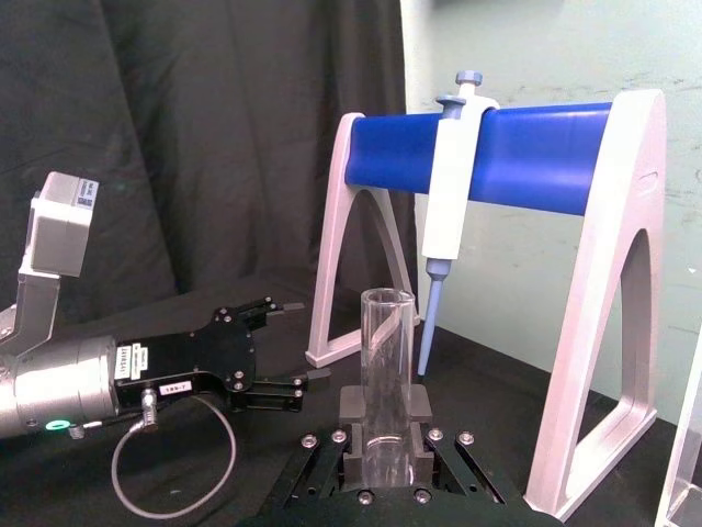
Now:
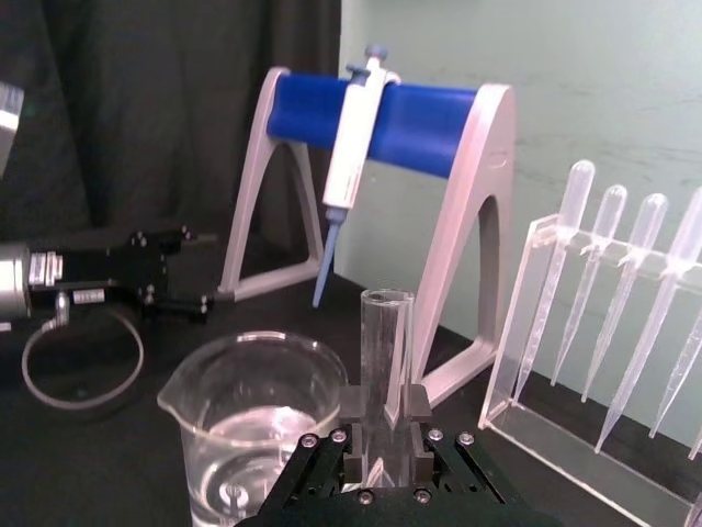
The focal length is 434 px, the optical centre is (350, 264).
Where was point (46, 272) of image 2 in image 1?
[132, 366]
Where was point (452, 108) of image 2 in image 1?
[577, 128]
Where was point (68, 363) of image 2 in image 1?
[160, 453]
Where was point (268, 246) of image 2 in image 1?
[350, 296]
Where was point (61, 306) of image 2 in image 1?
[148, 405]
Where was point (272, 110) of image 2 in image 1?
[349, 157]
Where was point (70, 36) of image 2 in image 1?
[149, 115]
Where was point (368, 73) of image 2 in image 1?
[463, 102]
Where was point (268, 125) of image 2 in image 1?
[346, 174]
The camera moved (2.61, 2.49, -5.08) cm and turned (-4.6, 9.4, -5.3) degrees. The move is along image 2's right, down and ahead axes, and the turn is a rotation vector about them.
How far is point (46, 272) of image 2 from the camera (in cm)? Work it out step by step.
Match in image 1: (132, 366)
Lens distortion: small
Corrected for the turn = (132, 366) rotated by (4.6, -9.4, 5.3) degrees = (30, 313)
Shift in y = 313 - 272 = 41 px
Pixels from centre = 313 - 264 = 49 px
Depth = (focal length * move down - pixels from centre * move ahead) / shift = (434 * 2.49 - 49 * (-5.08)) / 41 = (1080.66 - (-248.92)) / 41 = 1329.58 / 41 = 32.4 cm
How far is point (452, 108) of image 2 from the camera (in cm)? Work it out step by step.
Match in image 1: (577, 128)
Lens distortion: small
Corrected for the turn = (577, 128) rotated by (4.6, -9.4, 5.3) degrees = (510, 118)
Shift in x = 510 - 452 = 58 px
Pixels from centre = 510 - 350 = 160 px
Depth = (focal length * move right - pixels from centre * move ahead) / shift = (434 * 2.61 - 160 * (-5.08)) / 58 = (1132.74 - (-812.8)) / 58 = 1945.54 / 58 = 33.5 cm
